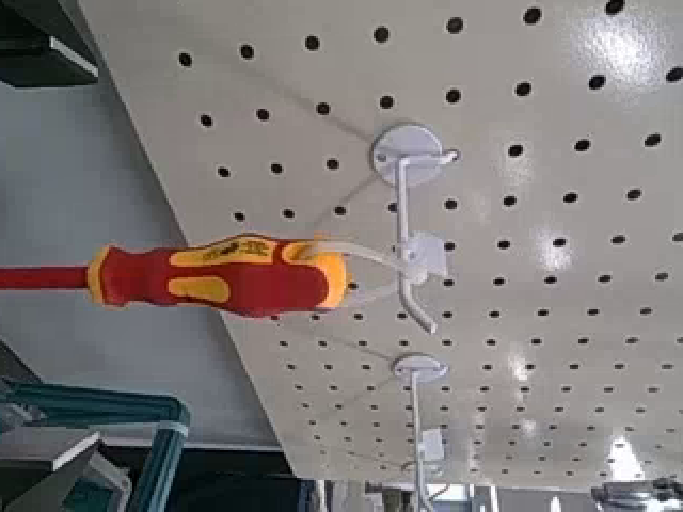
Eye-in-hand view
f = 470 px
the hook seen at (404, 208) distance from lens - 19.4 centimetres
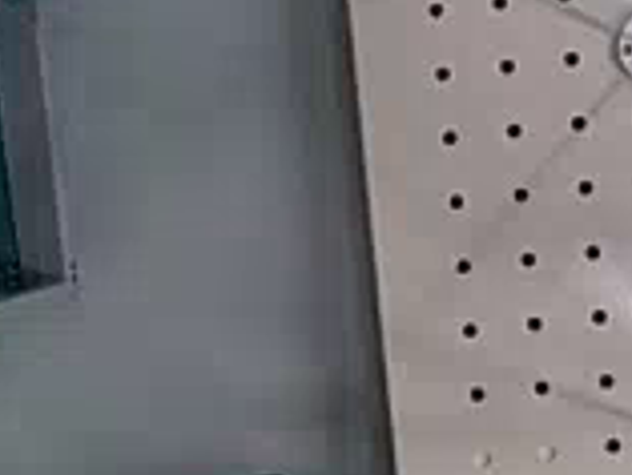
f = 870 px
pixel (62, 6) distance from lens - 44.8 centimetres
